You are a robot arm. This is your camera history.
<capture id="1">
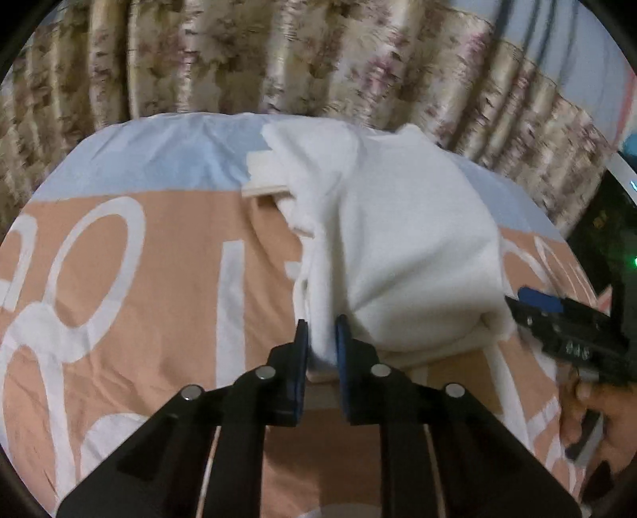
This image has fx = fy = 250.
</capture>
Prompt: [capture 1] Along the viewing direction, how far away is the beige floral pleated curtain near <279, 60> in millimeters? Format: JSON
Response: {"value_mm": 413}

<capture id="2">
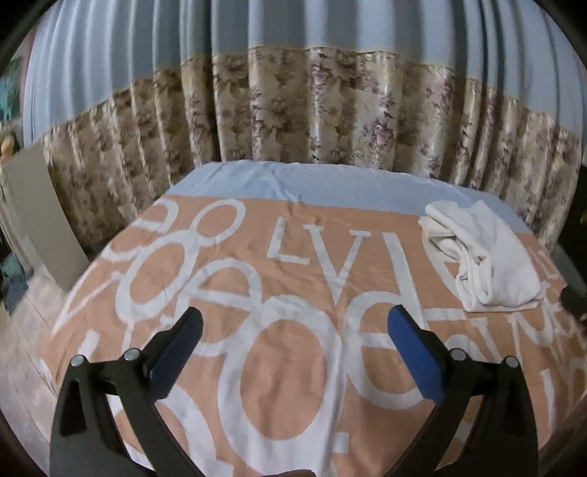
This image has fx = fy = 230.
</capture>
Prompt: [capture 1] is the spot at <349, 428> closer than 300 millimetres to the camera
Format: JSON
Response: {"value": true}

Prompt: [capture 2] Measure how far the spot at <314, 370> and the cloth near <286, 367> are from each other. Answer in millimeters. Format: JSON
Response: {"value_mm": 27}

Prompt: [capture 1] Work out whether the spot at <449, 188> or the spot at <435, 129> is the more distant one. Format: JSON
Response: {"value": "spot at <435, 129>"}

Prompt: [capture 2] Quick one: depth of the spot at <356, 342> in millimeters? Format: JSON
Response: {"value_mm": 215}

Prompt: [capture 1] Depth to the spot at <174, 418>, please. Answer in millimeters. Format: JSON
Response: {"value_mm": 52}

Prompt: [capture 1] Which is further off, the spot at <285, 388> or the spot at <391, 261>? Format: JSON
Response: {"value": "spot at <391, 261>"}

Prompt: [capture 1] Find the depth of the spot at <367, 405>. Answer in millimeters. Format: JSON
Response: {"value_mm": 65}

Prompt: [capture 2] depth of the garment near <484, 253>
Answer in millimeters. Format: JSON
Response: {"value_mm": 225}

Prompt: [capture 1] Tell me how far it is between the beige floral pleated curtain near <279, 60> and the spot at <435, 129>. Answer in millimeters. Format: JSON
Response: {"value_mm": 440}

